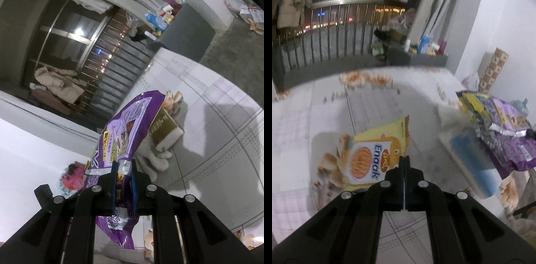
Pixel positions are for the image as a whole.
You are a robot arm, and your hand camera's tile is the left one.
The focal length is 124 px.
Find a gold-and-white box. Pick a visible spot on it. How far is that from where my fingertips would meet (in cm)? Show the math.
Where the fingertips would meet: pixel (124, 168), depth ~ 12.9 cm
Gold-and-white box: pixel (165, 130), depth ~ 20.0 cm
Ahead = object depth - fingertip depth = 20.0 - 12.9 = 7.1 cm
Right of the fingertips ~ 6.8 cm
Down from the fingertips ~ -4.4 cm
Straight-line distance = sqrt(ahead**2 + right**2 + down**2) = sqrt(7.1**2 + 6.8**2 + (-4.4)**2) = 10.8 cm
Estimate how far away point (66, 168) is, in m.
1.528
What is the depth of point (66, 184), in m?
1.293
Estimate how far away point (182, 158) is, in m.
0.177
